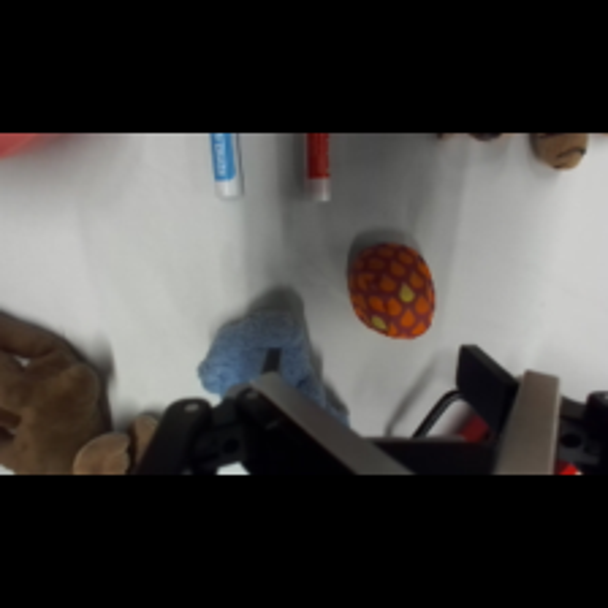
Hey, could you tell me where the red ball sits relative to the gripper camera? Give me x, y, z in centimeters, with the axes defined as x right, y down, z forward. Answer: [5.7, -1.2, 21.4]
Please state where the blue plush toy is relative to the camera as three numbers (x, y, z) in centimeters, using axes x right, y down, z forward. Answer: [-3.5, 2.1, 23.5]
